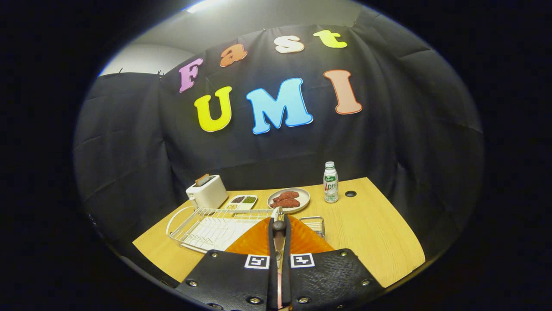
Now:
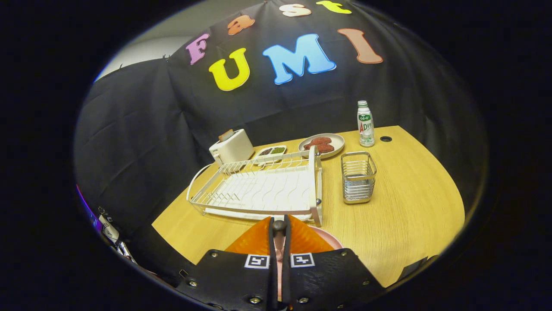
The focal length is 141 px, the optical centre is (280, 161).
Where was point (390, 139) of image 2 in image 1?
[355, 193]
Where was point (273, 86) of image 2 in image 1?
[251, 135]
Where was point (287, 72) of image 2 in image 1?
[266, 122]
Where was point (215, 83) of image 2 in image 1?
[198, 121]
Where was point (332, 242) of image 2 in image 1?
hidden
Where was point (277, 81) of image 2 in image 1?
[255, 130]
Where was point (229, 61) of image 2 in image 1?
[214, 99]
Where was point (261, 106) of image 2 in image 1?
[237, 153]
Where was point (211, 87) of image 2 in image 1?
[194, 124]
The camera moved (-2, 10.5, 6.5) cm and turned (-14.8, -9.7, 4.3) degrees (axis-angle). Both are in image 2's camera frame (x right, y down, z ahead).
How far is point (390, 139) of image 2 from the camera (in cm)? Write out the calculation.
Same point in image 1: (355, 193)
Lens distortion: too large to triangulate
Depth by eye ≈ 45.3 cm
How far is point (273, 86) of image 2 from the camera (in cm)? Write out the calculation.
Same point in image 1: (251, 135)
Lens distortion: too large to triangulate
Depth by eye ≈ 65.9 cm
